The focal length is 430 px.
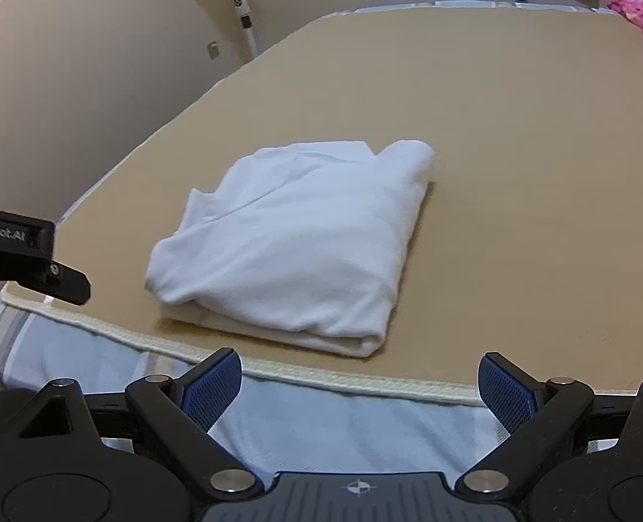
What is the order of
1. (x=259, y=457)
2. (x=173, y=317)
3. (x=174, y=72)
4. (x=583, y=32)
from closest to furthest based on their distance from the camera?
1. (x=259, y=457)
2. (x=173, y=317)
3. (x=583, y=32)
4. (x=174, y=72)

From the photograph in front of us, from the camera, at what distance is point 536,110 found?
613 millimetres

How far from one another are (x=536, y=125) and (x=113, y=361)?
0.649m

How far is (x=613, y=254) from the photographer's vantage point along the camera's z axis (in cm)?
35.7

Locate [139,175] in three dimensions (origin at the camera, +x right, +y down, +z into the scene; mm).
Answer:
(-330, -153, 722)

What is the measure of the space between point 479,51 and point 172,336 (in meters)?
0.913

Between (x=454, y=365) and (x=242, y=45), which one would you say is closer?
(x=454, y=365)

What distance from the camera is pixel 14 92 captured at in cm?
121.9

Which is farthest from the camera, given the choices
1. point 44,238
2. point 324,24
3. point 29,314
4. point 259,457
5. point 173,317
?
point 324,24

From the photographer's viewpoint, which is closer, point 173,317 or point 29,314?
point 173,317

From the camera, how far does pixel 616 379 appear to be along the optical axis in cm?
26.4

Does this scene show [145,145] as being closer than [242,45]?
Yes

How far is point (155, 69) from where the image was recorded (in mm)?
1843

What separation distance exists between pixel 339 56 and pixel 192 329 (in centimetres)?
86.2

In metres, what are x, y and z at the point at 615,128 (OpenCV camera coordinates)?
(0.450, -0.208, 0.532)

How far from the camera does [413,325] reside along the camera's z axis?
0.360 meters

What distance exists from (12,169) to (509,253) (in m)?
1.646

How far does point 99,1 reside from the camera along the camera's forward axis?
4.741 feet

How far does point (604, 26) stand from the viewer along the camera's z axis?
3.330 feet

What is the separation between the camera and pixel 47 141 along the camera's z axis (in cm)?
140.9

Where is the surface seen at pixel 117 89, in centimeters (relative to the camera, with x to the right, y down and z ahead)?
(-93.2, -76.0, 167.6)

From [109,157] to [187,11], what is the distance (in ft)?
2.942

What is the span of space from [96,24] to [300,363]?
1.846 metres
